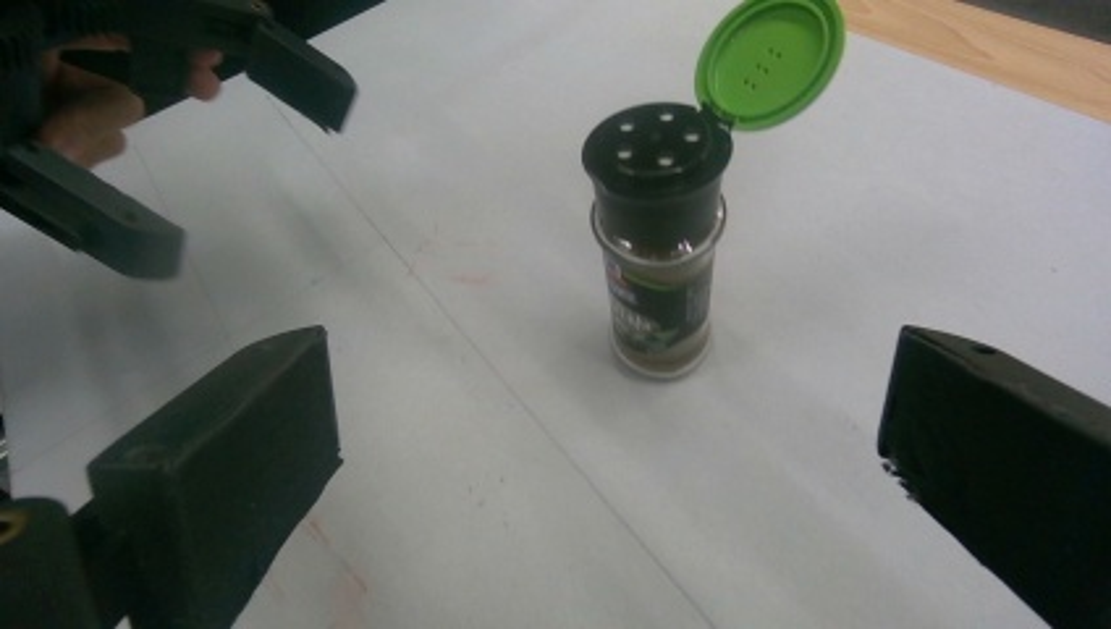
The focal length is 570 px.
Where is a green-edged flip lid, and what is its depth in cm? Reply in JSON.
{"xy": [769, 58], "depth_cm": 15.8}
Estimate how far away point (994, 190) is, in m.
0.259
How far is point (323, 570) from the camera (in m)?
0.209
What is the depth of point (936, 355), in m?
0.079
